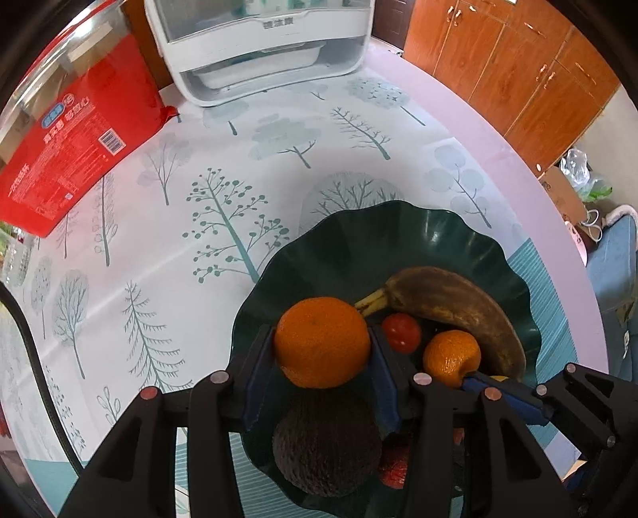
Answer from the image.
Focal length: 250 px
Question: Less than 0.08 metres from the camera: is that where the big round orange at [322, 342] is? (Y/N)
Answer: N

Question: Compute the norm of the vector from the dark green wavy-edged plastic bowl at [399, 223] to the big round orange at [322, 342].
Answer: ~11.1 centimetres

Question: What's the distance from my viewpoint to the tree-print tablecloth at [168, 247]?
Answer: That's 18.6 centimetres.

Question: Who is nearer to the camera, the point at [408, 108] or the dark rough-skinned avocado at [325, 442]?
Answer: Should be the dark rough-skinned avocado at [325, 442].

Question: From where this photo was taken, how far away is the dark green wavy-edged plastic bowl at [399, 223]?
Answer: About 16.9 centimetres.

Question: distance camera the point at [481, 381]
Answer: It's about 10.3 centimetres away.

